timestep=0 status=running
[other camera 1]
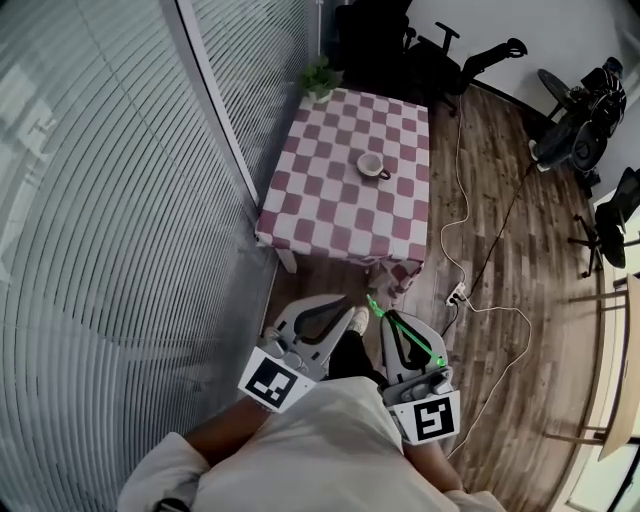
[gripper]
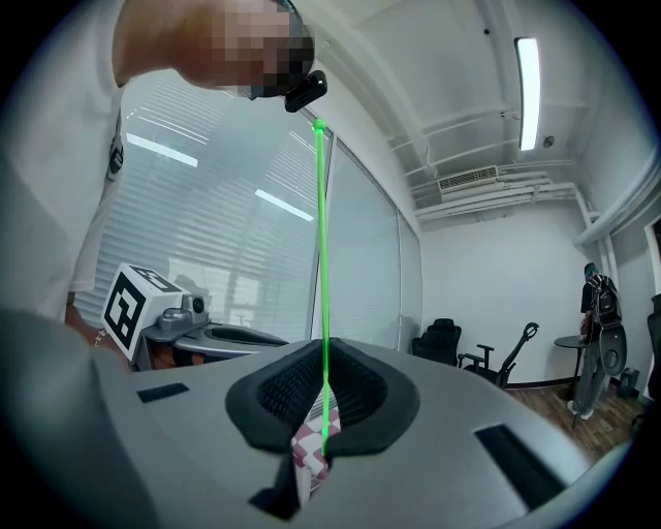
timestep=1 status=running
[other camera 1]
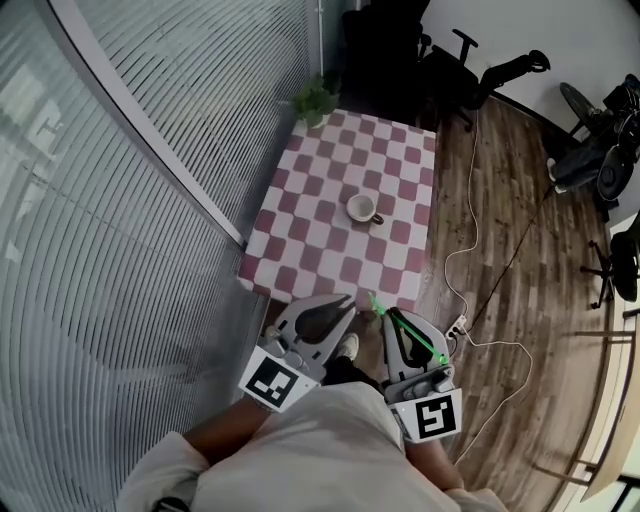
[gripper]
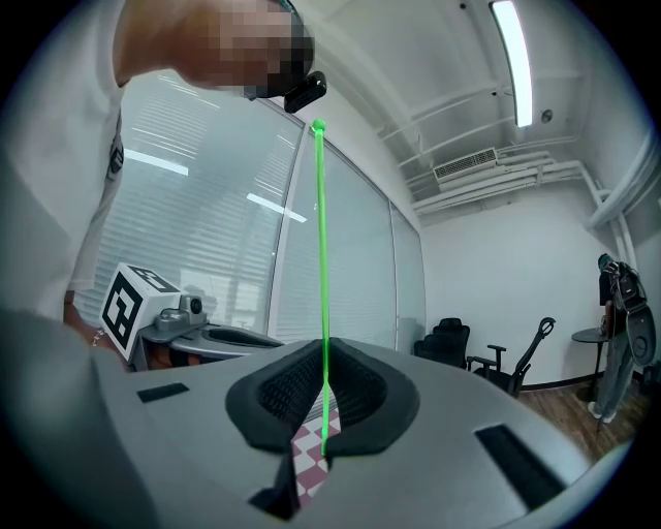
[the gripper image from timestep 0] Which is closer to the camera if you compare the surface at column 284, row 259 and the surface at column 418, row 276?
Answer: the surface at column 284, row 259
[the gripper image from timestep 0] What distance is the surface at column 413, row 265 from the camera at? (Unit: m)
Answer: around 1.93 meters
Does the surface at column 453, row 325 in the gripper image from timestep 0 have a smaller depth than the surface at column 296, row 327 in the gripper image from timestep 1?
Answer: no
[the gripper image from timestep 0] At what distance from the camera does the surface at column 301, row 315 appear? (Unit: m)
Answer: around 0.62 meters
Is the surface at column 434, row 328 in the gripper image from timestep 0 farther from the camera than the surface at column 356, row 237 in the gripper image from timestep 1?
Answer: yes
